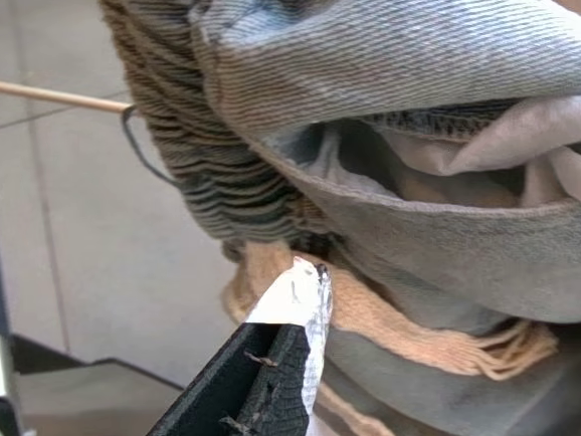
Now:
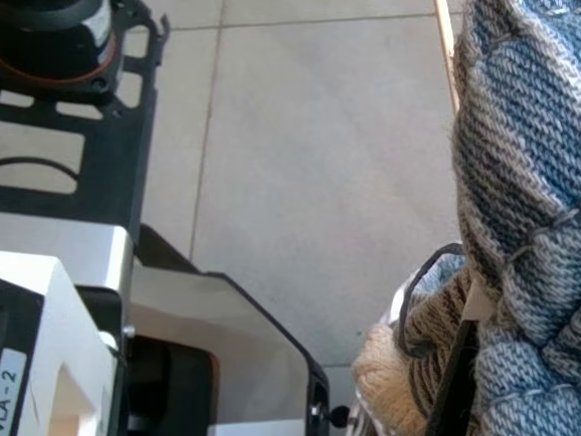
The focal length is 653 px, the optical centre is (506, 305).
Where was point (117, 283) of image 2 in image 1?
[4, 389]
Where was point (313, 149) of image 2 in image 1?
[167, 215]
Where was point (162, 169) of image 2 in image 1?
[9, 278]
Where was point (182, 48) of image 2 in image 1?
out of view
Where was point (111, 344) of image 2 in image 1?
out of view
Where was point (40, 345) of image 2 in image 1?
out of view
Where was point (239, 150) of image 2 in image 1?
[89, 236]
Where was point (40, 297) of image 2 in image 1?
out of view
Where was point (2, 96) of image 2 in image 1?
out of view
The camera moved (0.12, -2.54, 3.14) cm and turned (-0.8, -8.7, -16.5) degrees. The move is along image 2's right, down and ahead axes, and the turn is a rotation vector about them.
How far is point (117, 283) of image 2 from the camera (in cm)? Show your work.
Same point in image 1: (4, 389)
Lens distortion: too large to triangulate
Depth by eye: about 49.9 cm
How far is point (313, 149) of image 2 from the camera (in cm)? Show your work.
Same point in image 1: (167, 215)
Lens distortion: small
With the camera's turn undone = (167, 215) rotated by (0.8, 8.7, 16.5) degrees = (320, 138)
Shift in y = 138 - 149 = -11 px
Pixels from centre = 138 - 305 = -167 px
Depth = (focal length * move down - pixels from centre * move ahead) / shift = (653 * (-2.54) - (-167) * 3.14) / (-11) = (-1658.62 - (-524.38)) / (-11) = -1134.24 / (-11) = 103.1 cm
